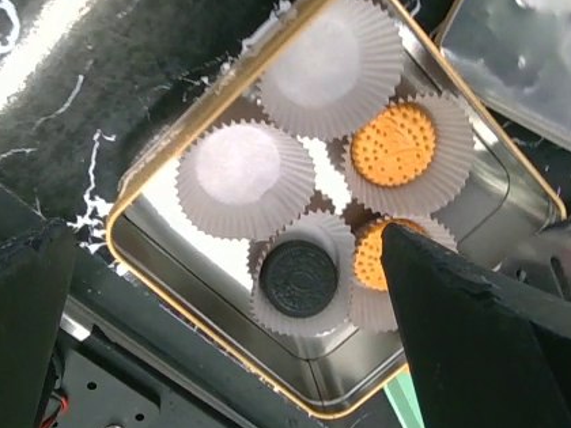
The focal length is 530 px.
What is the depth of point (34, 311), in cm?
12.0
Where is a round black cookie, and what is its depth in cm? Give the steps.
Location: (297, 273)
Edges: (271, 251), (326, 306)
Size in pixels = √((326 − 271)² + (306 − 251)²) = 78 px
Real size ≈ 4.7 cm
Distance = focal length × real size / size in pixels = 530 × 4.7 / 78 = 31.9 cm
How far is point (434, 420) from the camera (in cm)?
11.2
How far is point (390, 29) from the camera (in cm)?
26.4
